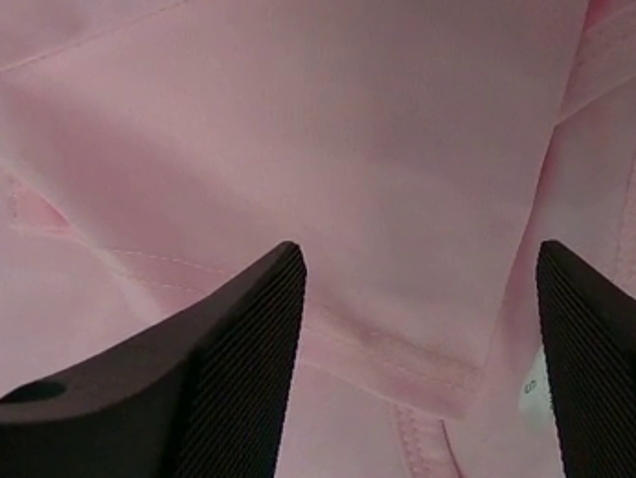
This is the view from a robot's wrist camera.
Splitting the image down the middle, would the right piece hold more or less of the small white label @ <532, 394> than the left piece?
More
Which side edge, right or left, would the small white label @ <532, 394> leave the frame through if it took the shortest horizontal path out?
Right
